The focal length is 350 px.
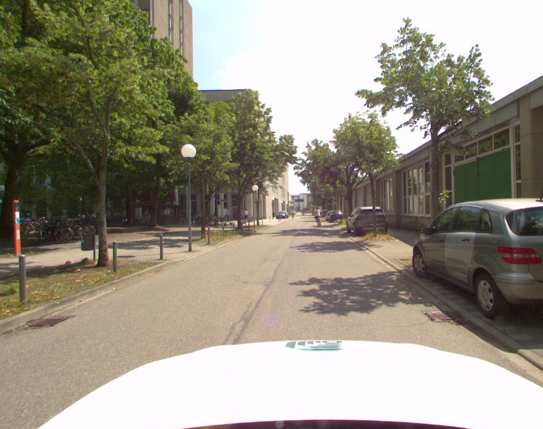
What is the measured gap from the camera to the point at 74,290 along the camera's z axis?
7170 mm

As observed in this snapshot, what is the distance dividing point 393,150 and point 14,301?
1544 centimetres

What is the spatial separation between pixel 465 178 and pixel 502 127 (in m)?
3.43

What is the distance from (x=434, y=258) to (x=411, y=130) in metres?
5.22

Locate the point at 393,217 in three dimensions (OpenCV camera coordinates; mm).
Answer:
(9714, 233, 26445)

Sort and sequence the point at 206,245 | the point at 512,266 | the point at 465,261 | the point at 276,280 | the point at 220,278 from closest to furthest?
the point at 512,266, the point at 465,261, the point at 276,280, the point at 220,278, the point at 206,245

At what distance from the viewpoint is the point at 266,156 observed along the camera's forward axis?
966 inches

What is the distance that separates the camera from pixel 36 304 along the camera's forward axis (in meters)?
6.20

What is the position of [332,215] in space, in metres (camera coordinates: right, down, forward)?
(7.80, 0.16, 42.68)

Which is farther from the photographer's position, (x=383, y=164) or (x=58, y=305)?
(x=383, y=164)

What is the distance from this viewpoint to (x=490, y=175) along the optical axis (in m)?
12.0

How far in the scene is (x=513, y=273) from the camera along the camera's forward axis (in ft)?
13.2

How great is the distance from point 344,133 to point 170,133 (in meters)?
8.33

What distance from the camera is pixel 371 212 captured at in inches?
752

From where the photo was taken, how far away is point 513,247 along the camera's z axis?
4184mm

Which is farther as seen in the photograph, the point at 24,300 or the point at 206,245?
the point at 206,245

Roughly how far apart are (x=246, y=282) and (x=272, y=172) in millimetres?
28579

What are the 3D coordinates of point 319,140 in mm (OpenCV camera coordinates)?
(3996, -5916, 27858)

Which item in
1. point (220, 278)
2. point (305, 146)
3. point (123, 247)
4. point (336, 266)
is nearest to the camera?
point (220, 278)

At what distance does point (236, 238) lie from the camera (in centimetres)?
1996

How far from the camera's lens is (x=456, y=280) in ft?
18.2

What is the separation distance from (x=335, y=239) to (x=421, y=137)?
9777 mm
